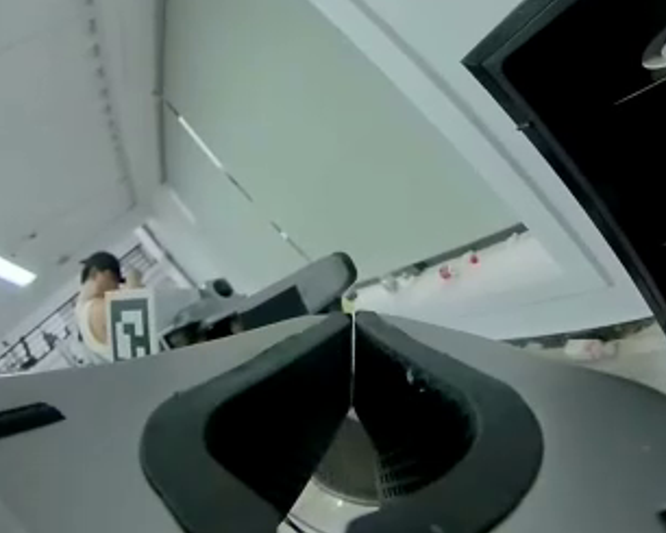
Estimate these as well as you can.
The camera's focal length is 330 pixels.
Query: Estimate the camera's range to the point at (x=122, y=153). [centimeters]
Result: 290 cm.
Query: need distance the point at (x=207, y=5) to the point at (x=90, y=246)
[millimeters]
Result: 3538 mm.
